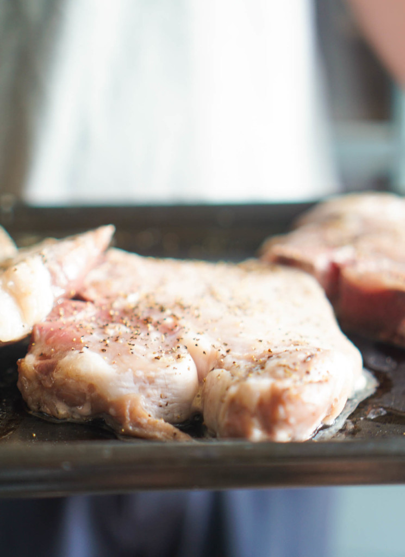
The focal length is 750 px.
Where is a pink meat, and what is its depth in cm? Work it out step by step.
Pixel: (193, 350)
Edge pixels: (32, 347), (360, 358)
Size in the image = √((360 − 32)² + (358 − 347)²) = 328 px
True size ≈ 13.5 cm
Distance from the camera = focal length × true size ÷ size in the image = 750 × 13.5 ÷ 328 = 30.9 cm
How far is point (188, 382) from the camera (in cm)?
30.0
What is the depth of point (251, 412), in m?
0.28
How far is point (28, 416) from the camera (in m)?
0.31
